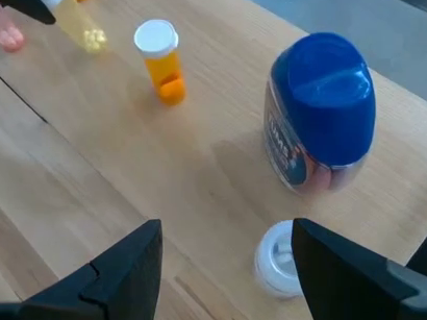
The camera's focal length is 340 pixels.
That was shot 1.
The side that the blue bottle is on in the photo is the right.
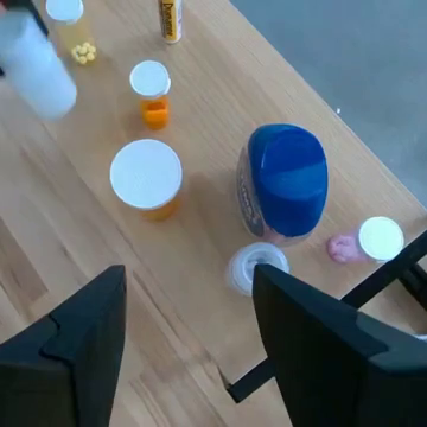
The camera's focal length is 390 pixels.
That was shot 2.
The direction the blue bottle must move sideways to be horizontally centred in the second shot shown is left.
